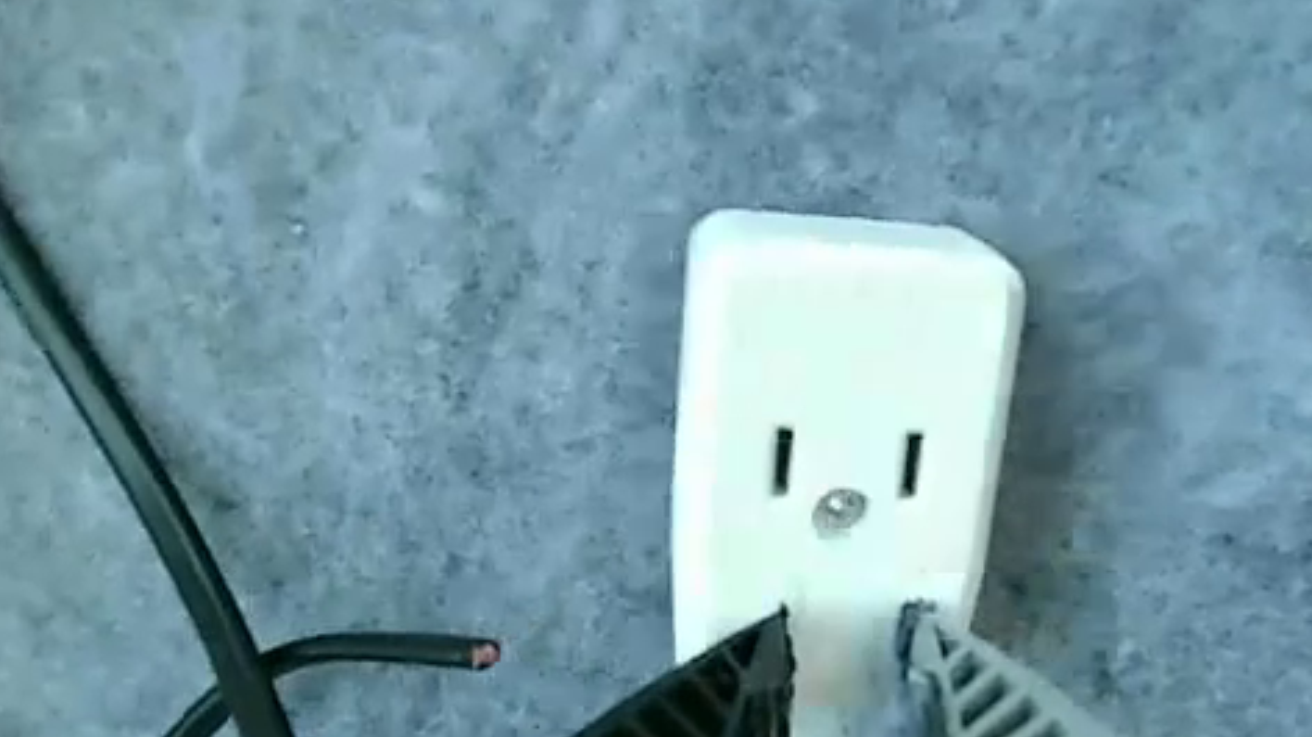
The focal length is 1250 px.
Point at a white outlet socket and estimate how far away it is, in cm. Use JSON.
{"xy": [849, 443], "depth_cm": 10.7}
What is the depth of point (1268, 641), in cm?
11.2
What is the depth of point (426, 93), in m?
0.106
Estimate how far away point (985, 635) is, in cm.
11.5
